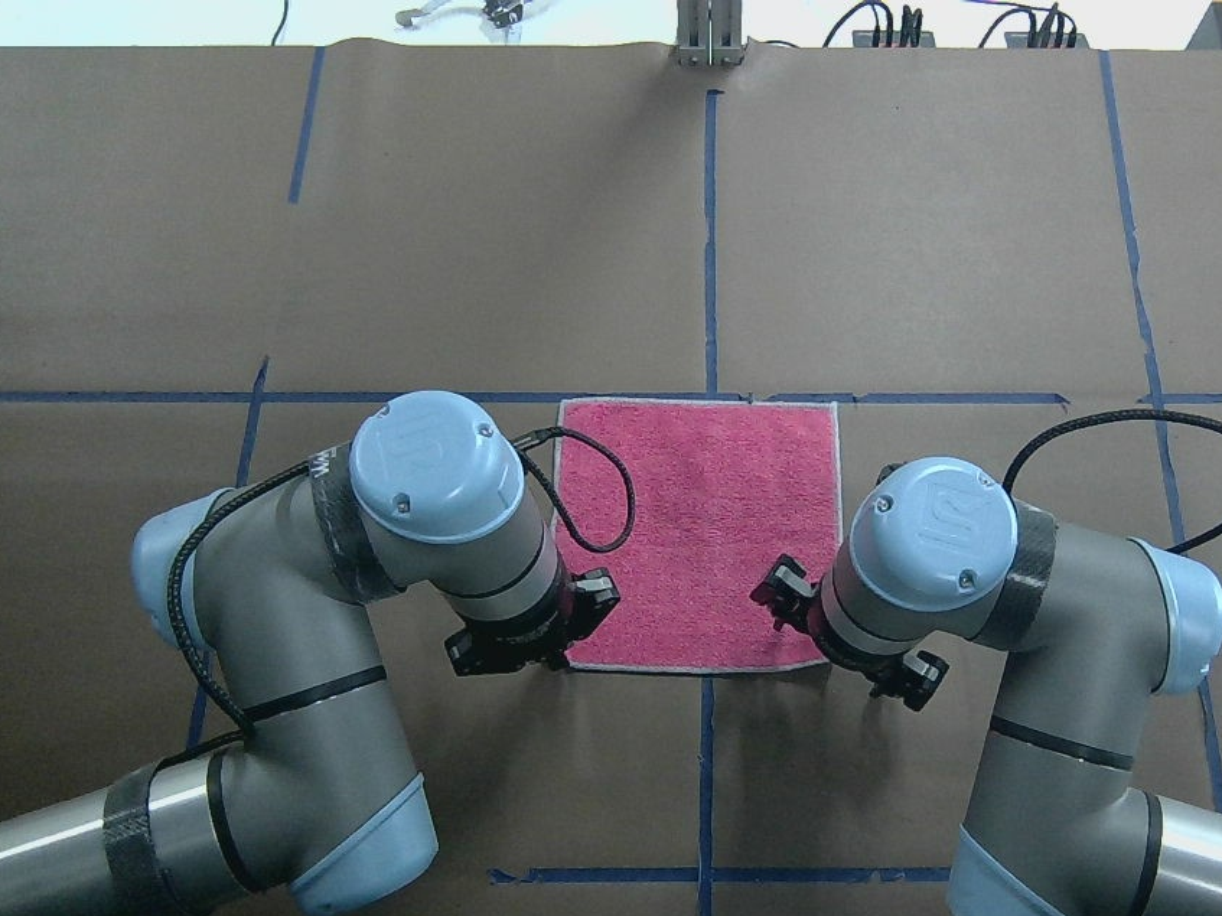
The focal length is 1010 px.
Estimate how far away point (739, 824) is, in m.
0.766
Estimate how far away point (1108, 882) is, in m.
0.495
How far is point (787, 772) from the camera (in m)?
0.784
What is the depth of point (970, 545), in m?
0.489
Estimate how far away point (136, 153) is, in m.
0.984
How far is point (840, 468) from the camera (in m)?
0.869
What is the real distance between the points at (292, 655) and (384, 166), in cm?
64.6
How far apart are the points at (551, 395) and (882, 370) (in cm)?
29.6
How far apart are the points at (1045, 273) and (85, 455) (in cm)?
87.1
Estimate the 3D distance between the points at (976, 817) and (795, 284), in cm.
55.9
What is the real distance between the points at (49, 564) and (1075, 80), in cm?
105.2
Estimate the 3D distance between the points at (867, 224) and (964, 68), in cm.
21.6
